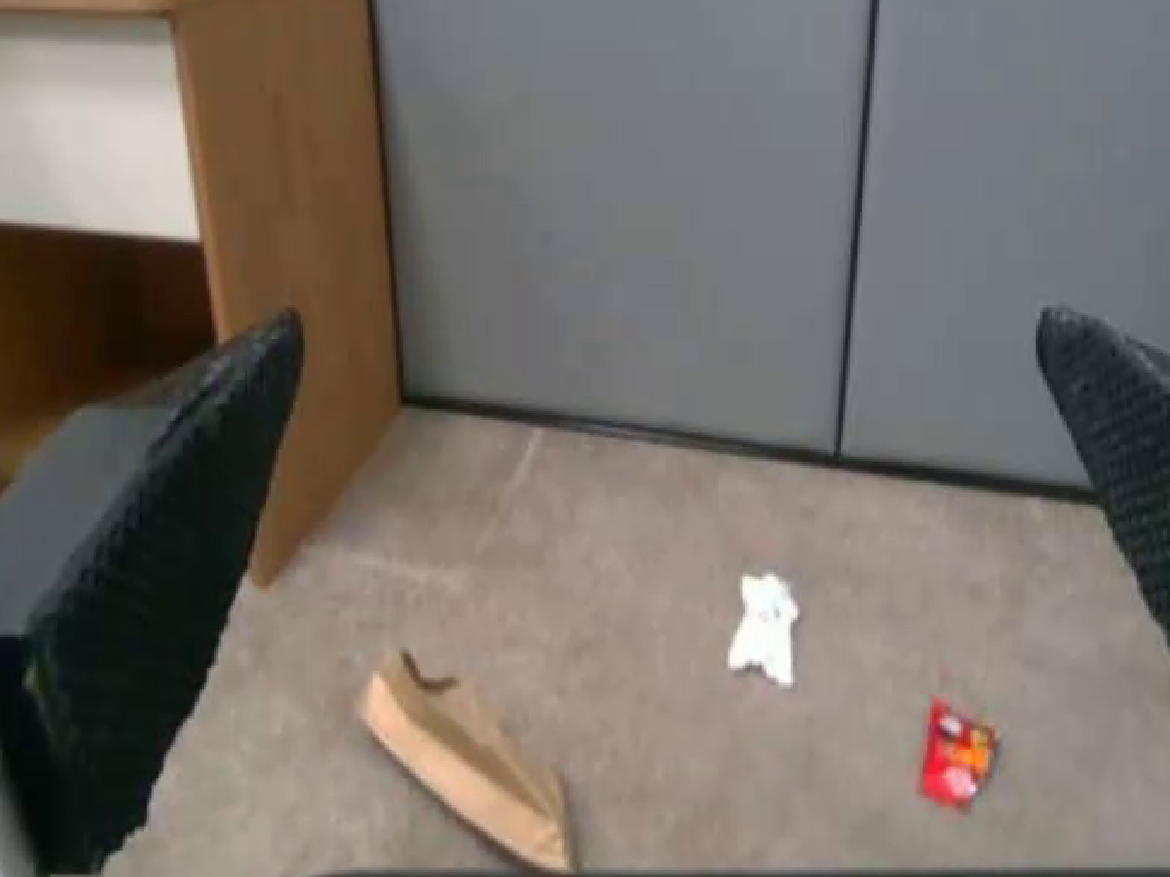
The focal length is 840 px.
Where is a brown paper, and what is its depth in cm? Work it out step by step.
Location: (475, 761)
Edges: (372, 671), (575, 851)
Apparent size = √((575 - 372)² + (851 - 671)²) = 271 px
Real size ≈ 20.5 cm
Distance = focal length × real size / apparent size = 840 × 20.5 / 271 = 63.5 cm
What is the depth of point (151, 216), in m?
0.72
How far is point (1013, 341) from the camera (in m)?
0.89
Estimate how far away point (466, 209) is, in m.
1.01
